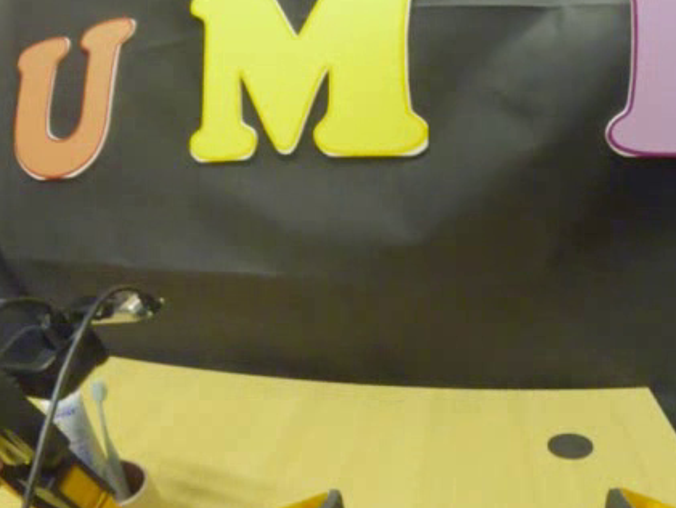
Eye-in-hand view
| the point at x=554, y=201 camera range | 596 millimeters |
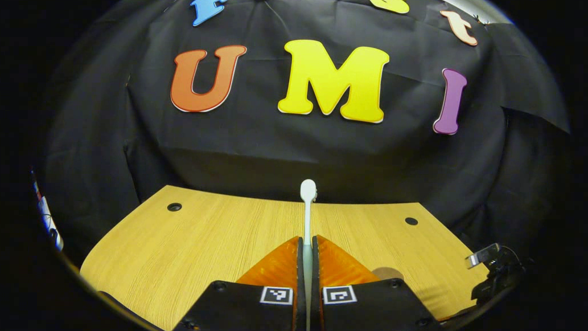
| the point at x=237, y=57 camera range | 475 millimeters |
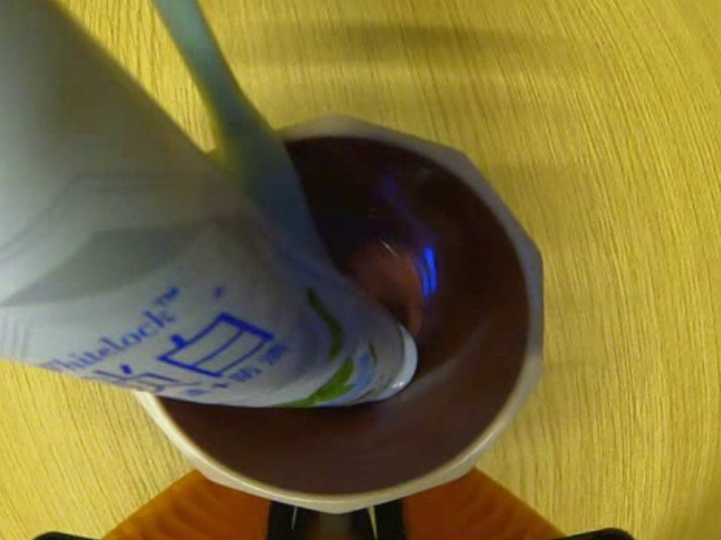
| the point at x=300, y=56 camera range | 195 millimeters |
